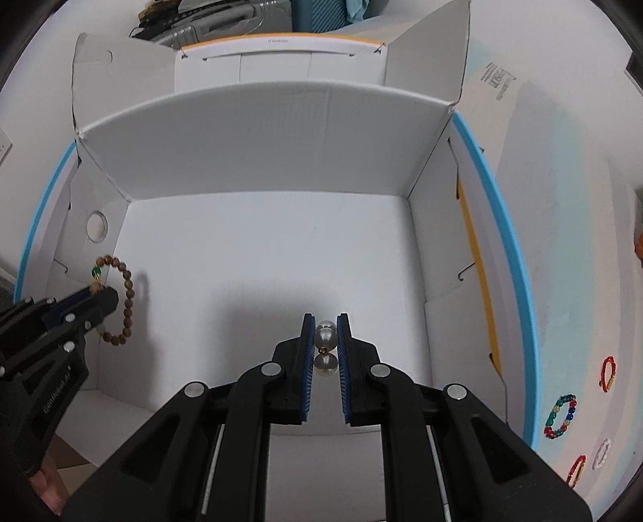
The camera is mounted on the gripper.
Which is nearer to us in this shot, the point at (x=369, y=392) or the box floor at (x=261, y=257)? The point at (x=369, y=392)
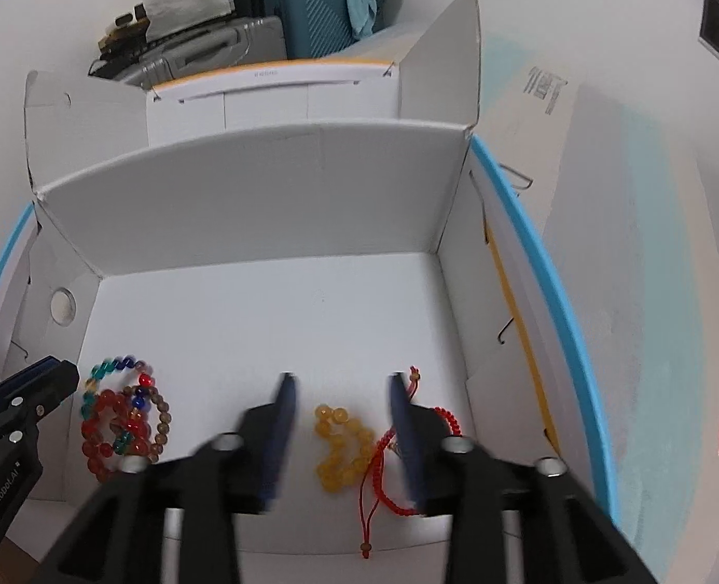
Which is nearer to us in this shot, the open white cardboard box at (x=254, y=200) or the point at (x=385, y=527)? The point at (x=385, y=527)
